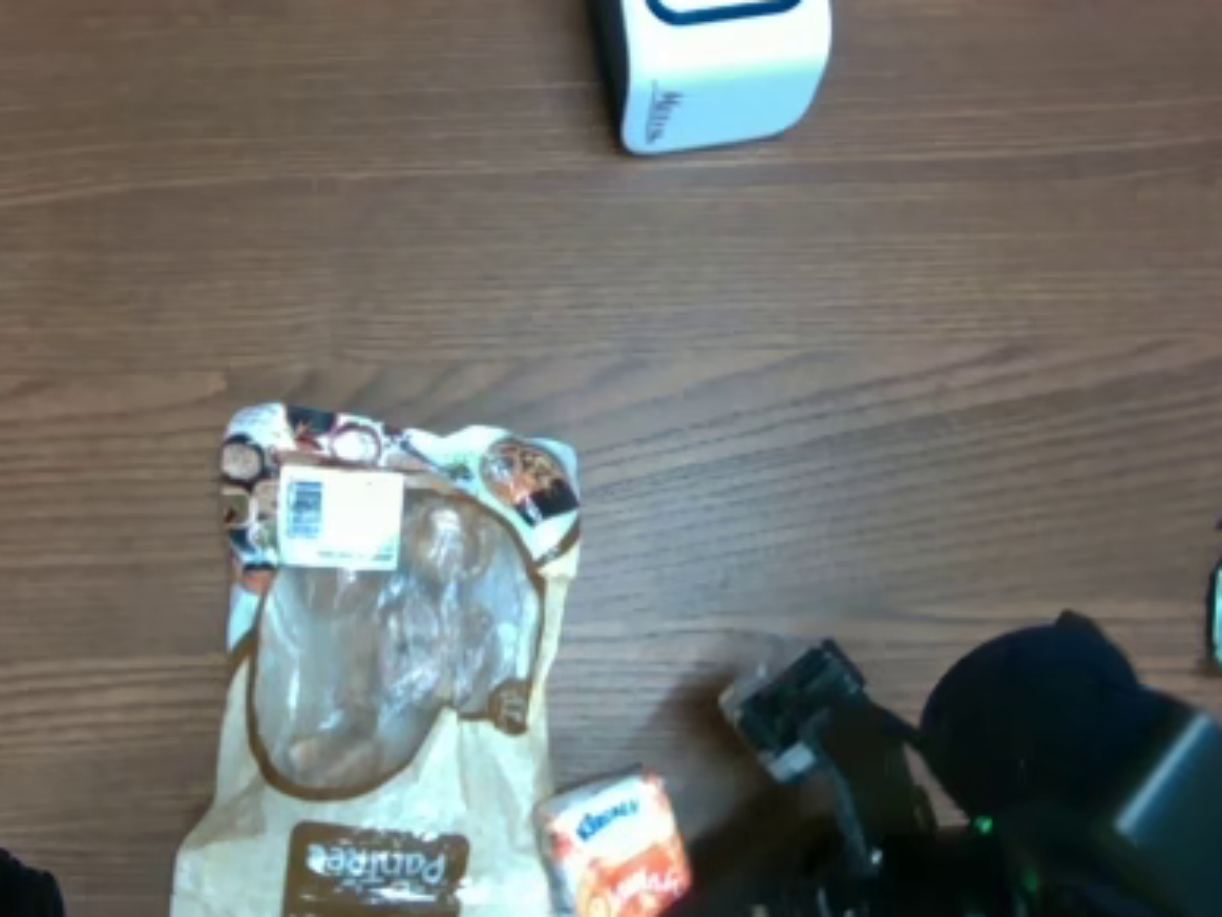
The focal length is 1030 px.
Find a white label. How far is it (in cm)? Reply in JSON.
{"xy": [338, 518], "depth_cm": 40.9}
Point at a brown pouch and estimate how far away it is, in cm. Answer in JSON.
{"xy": [376, 720], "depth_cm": 41.9}
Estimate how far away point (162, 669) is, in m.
0.43
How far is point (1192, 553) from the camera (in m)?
0.47
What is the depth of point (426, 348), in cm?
45.6
